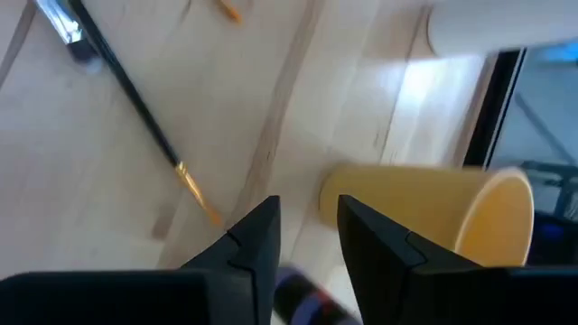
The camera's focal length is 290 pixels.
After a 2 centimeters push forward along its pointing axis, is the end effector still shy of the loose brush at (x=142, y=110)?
yes
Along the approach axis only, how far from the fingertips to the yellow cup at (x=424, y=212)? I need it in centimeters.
2.5 centimeters
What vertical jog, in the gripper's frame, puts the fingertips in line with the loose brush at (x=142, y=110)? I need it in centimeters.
up by 2.8 centimeters
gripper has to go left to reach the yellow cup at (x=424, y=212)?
no
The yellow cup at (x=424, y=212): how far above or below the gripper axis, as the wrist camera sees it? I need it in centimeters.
down by 1.6 centimeters
